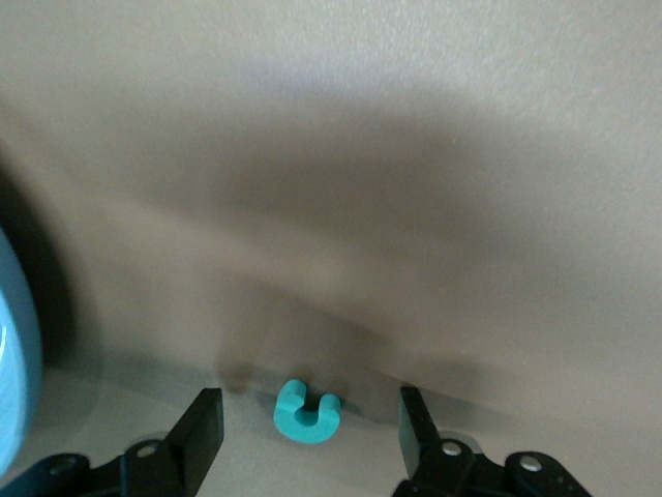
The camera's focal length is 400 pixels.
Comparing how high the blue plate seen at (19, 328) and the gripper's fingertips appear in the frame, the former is higher.
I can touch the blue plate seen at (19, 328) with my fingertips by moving 8.4 cm to the left, 4.3 cm up and 4.1 cm back.
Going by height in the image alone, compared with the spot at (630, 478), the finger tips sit higher.
